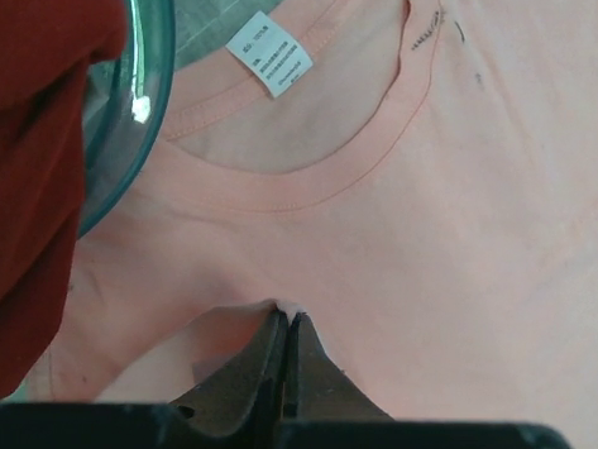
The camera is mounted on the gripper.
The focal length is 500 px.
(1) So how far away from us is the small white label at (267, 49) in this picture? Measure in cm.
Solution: around 23.2 cm
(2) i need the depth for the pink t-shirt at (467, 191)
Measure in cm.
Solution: around 30.3 cm
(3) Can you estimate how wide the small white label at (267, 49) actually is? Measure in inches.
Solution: around 1.3 in
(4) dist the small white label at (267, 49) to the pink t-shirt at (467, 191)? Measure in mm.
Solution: around 147 mm
